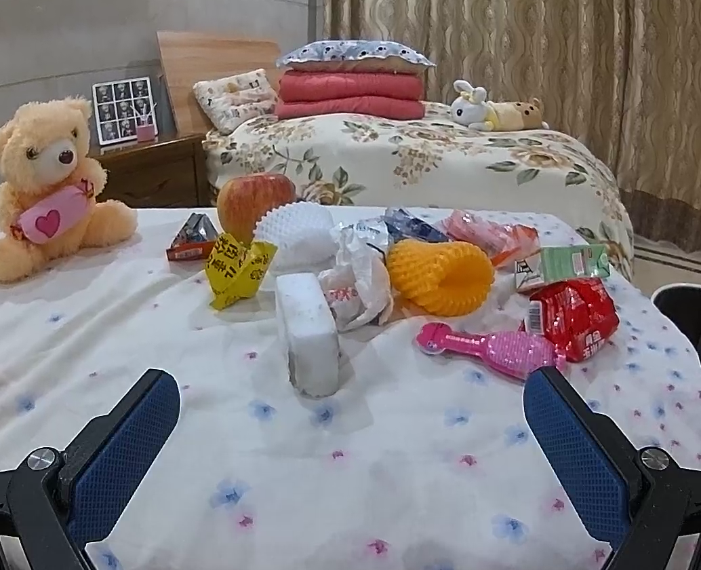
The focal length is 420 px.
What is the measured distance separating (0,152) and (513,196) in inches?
41.69

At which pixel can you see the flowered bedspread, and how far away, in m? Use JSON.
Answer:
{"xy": [369, 518], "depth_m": 0.173}

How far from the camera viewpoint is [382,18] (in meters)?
2.036

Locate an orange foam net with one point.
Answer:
(441, 277)

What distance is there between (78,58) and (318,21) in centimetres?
157.4

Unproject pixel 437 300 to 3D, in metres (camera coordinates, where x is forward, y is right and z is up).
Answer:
(0.299, 0.063, -0.011)

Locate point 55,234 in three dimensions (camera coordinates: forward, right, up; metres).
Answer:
(0.380, -0.328, 0.049)

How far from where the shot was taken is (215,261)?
333 mm

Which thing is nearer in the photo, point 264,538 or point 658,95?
point 264,538

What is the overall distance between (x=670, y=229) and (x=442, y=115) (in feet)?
4.453

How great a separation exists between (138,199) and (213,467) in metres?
1.281

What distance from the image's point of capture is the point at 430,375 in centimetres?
26.4

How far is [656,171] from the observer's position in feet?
5.368

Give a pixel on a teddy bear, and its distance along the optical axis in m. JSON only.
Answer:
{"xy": [51, 185], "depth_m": 0.367}

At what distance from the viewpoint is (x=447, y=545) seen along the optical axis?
158 millimetres

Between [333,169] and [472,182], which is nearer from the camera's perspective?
[472,182]

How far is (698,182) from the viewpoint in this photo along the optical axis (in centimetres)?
152.6

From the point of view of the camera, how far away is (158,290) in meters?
0.361

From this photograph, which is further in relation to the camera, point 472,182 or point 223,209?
point 472,182

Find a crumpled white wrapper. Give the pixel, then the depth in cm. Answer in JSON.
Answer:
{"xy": [359, 283], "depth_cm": 29.2}

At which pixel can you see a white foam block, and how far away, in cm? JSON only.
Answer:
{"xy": [308, 341], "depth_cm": 22.8}

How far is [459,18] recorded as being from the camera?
6.026 feet
